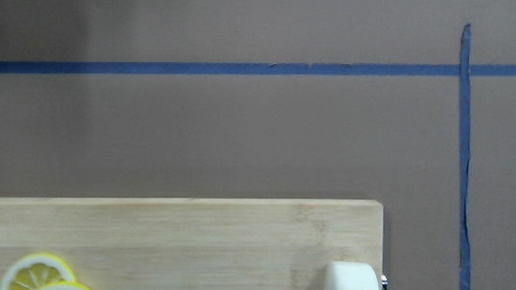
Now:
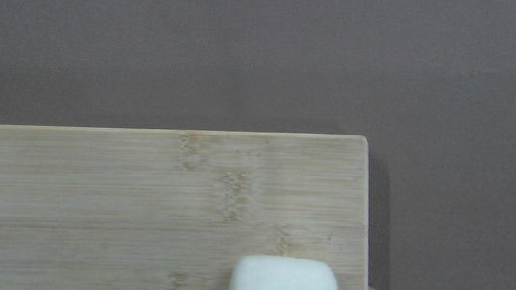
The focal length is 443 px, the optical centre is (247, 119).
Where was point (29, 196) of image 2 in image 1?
[222, 236]
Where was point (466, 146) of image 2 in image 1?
[428, 203]
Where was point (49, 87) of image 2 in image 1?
[220, 177]
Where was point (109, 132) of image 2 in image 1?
[259, 204]
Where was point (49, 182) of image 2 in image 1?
[231, 229]
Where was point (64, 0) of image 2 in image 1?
[224, 130]
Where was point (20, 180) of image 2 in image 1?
[217, 228]
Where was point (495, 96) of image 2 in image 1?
[443, 178]
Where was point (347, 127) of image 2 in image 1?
[371, 195]
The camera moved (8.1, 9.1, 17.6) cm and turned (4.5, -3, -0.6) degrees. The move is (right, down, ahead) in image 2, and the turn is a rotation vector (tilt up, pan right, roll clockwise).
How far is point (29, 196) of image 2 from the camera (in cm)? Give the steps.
In image 1: (222, 236)
Lens distortion: small
With the camera's turn undone = (222, 236) rotated by (-4.5, 3, 0.6) degrees = (243, 274)
Disparity in x = 243 - 29 = 214 px
Pixels from centre = 243 - 247 = -4 px
Depth = (focal length * move right - pixels from centre * move ahead) / disparity = (443 * 8.1 - (-4) * 17.6) / 214 = (3588.3 - (-70.4)) / 214 = 3658.7 / 214 = 17.1 cm
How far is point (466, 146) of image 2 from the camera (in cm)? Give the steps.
In image 1: (428, 203)
Lens distortion: small
With the camera's turn undone = (428, 203) rotated by (-4.5, 3, 0.6) degrees = (458, 244)
Disparity in y = 244 - 146 = 98 px
Pixels from centre = 244 - 119 = 125 px
Depth = (focal length * move down - pixels from centre * move ahead) / disparity = (443 * 9.1 - 125 * 17.6) / 98 = (4031.3 - 2200) / 98 = 1831.3 / 98 = 18.7 cm
